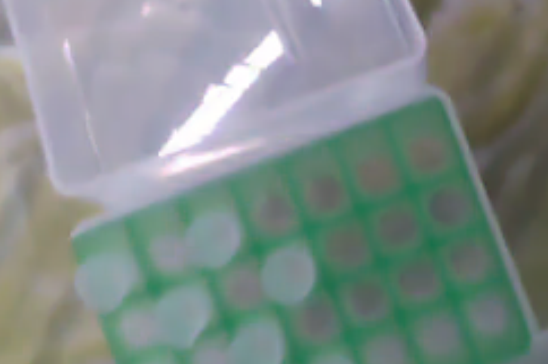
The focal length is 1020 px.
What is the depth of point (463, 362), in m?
0.312
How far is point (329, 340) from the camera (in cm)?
30.8
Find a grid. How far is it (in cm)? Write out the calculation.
Position in the image: (313, 274)
Opposite edges: (115, 361), (493, 220)
Size in the image = √((493 - 115)² + (361 - 220)²) = 403 px
Physical size ≈ 12.0 cm
Depth = focal length · physical size / size in the image = 1020 · 12.0 / 403 = 30.4 cm
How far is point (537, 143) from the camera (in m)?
0.443
